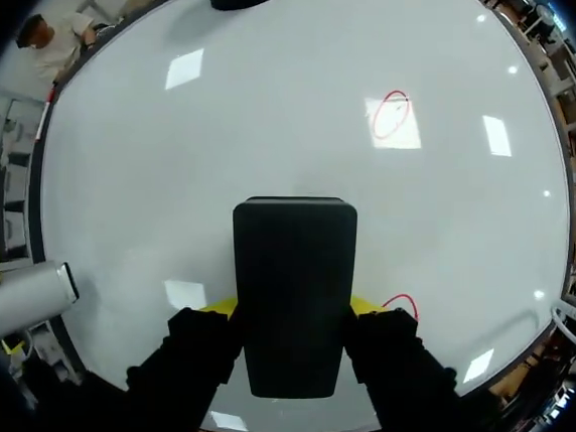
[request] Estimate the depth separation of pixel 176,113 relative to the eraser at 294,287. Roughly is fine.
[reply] 0.06 m more distance.
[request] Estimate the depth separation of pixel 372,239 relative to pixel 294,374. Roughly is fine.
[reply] 0.04 m more distance.
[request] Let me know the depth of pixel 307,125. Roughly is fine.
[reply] 0.13 m or so.
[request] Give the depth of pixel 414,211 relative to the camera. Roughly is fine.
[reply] It's about 0.13 m away.
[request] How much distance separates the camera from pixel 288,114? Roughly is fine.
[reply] Approximately 0.13 m.
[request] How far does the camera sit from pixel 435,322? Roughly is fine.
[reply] That's 0.12 m.
